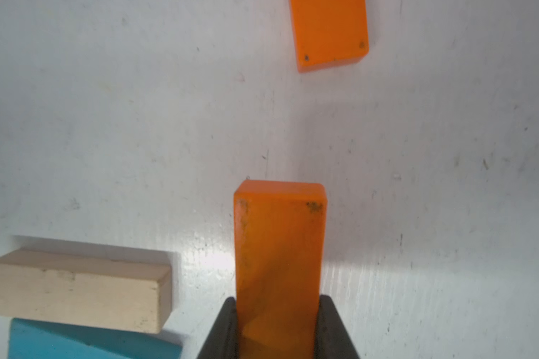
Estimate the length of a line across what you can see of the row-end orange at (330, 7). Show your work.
True size ≈ 3.0 cm
Edge pixels: (291, 12), (365, 3)
Size in the image = √((365 − 291)² + (12 − 3)²) = 75 px
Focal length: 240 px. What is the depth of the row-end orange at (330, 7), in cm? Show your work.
Depth = focal length × true size ÷ size in the image = 240 × 3.0 ÷ 75 = 9.6 cm
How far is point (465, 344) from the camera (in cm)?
12.4
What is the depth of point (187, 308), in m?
0.13
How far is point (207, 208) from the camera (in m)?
0.12
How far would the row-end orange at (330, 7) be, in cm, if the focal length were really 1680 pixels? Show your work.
Depth = focal length × true size ÷ size in the image = 1680 × 3.0 ÷ 75 = 67.2 cm
